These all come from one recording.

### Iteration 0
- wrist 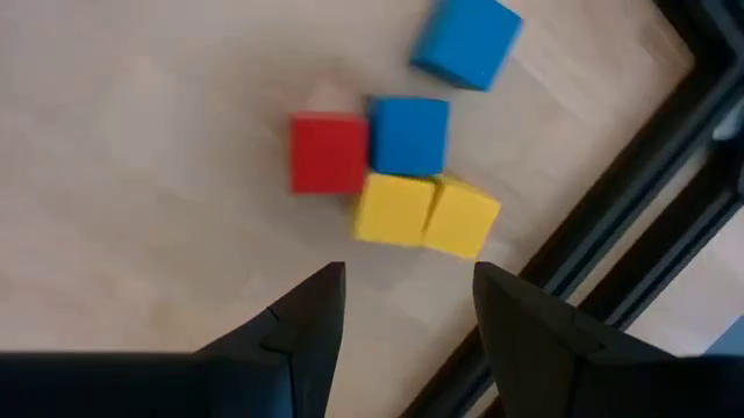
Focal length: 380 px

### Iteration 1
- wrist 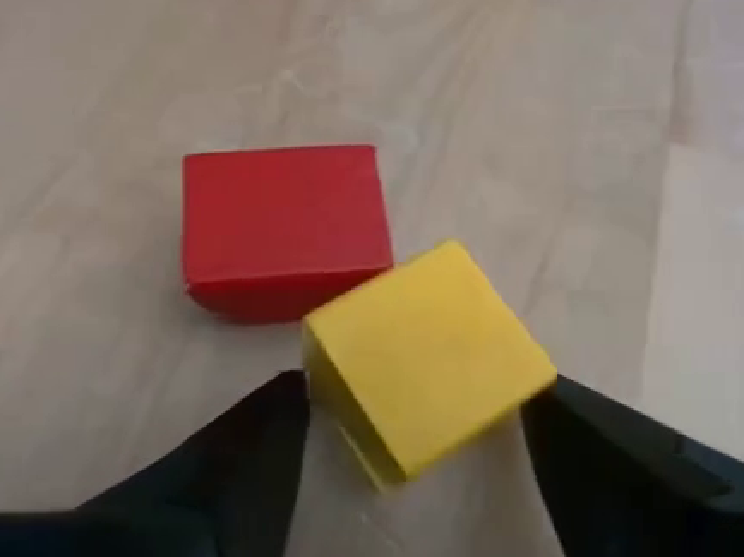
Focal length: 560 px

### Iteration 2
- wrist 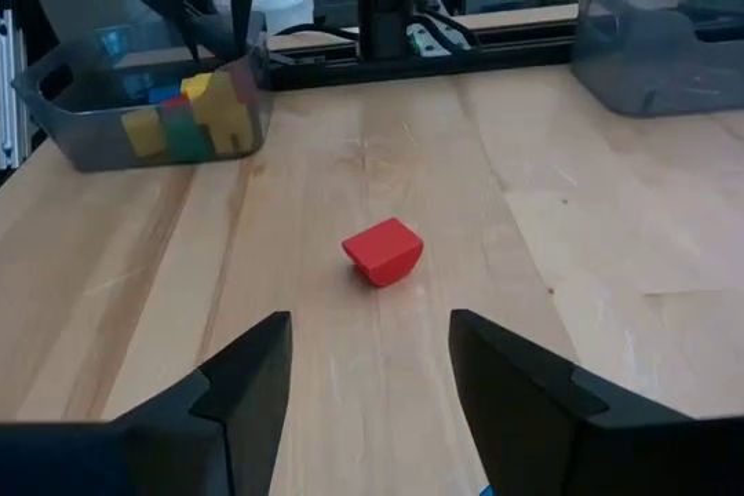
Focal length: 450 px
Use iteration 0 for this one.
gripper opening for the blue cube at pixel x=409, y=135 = 3.2cm.
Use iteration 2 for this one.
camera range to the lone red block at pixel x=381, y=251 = 25.4cm.
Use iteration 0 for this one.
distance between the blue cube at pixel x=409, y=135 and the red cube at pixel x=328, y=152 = 3.3cm.
